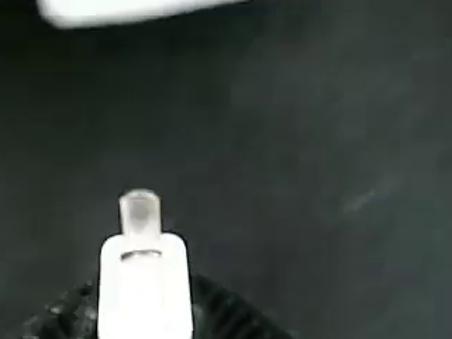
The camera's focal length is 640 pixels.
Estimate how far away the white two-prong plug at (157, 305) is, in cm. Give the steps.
Real size ≈ 1.6 cm
Edges: (99, 305), (190, 305)
Size in pixels = 190 - 99 = 91 px
Distance = focal length × real size / size in pixels = 640 × 1.6 / 91 = 11.3 cm
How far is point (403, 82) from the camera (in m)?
0.151
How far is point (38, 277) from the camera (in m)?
0.146
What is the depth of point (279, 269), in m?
0.163
